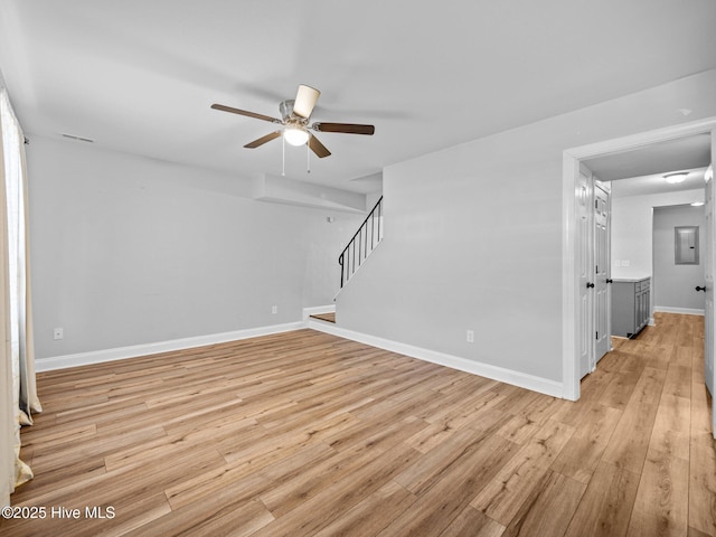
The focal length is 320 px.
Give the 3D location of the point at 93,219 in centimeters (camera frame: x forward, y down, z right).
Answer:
(404, -61, -332)

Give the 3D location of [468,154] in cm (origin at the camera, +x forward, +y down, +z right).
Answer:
(378, -133, 129)

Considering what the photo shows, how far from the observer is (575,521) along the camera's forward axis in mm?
1593

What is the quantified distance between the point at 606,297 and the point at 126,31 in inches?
224

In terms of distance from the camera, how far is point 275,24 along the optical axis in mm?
1915

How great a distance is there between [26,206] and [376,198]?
5260 mm

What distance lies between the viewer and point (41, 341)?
371 centimetres

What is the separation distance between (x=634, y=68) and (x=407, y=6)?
1.79m

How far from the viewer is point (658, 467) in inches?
79.4

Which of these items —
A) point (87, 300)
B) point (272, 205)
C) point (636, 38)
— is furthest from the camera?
point (272, 205)

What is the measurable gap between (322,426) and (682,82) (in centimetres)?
379

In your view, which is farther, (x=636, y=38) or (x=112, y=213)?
(x=112, y=213)

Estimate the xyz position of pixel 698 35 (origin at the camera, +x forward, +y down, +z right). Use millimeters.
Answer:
(1959, -1420, 2074)

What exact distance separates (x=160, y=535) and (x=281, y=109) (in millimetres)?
2903

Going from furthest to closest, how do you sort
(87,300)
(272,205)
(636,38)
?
(272,205) > (87,300) > (636,38)

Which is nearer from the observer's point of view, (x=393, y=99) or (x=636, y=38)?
(x=636, y=38)

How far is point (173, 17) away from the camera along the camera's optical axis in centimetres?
186

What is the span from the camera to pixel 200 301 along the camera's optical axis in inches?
194

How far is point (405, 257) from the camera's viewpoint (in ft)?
14.7

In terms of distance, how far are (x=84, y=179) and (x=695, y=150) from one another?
21.3 feet

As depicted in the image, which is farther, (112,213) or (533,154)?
(112,213)

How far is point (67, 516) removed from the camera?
63.6 inches

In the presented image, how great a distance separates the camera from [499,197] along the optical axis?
11.5 feet
